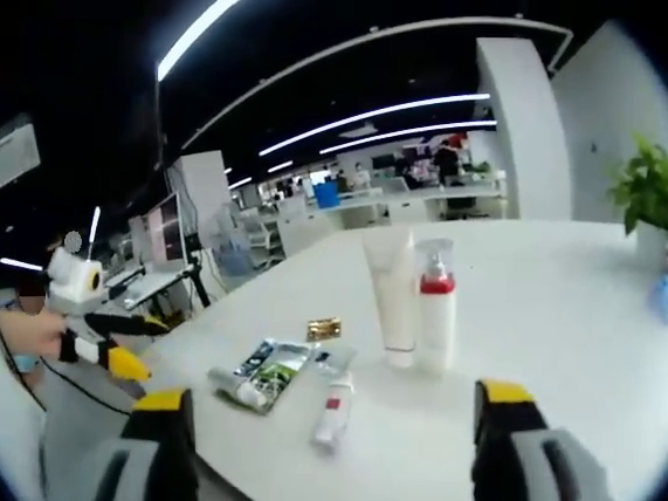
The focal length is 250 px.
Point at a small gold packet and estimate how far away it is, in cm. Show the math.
Location: (326, 328)
Endpoints: (308, 331), (340, 327)
Apparent size = √((340 - 308)² + (331 - 327)²) = 32 px
Real size ≈ 6.2 cm
Distance from the camera = focal length · real size / apparent size = 250 · 6.2 / 32 = 48.4 cm
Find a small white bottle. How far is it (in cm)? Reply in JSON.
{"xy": [435, 342], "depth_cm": 25.8}
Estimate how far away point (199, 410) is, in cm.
29.3
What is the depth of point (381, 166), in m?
4.998
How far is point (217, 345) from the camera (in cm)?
46.8
